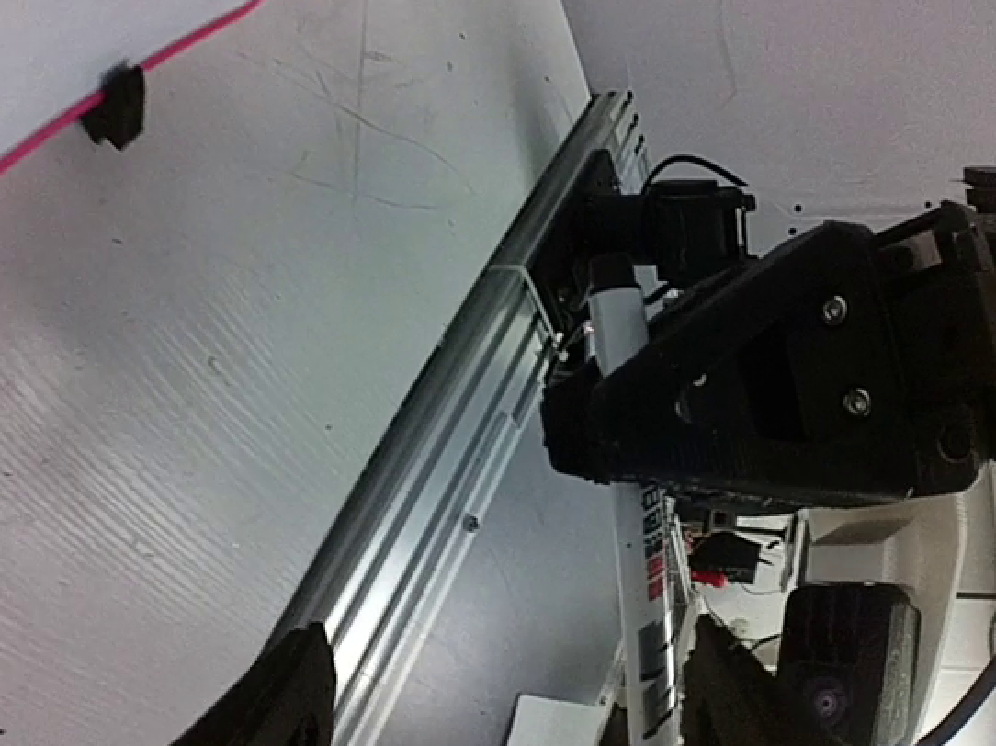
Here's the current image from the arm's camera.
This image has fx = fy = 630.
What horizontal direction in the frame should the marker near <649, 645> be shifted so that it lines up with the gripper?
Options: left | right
left

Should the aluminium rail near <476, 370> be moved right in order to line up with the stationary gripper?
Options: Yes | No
Yes

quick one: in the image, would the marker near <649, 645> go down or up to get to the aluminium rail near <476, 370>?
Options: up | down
up

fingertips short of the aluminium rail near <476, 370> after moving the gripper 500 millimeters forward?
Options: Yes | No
No

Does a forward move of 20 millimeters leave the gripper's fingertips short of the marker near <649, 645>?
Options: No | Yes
No

